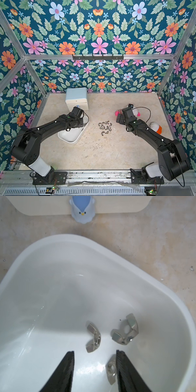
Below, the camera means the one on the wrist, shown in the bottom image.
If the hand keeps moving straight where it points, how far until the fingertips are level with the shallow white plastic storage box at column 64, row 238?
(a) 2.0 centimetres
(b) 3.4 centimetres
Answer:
b
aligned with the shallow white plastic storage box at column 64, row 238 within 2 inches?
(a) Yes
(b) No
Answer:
b
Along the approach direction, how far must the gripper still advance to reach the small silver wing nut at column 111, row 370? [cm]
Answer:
2.3 centimetres.
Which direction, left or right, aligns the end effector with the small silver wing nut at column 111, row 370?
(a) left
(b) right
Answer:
b
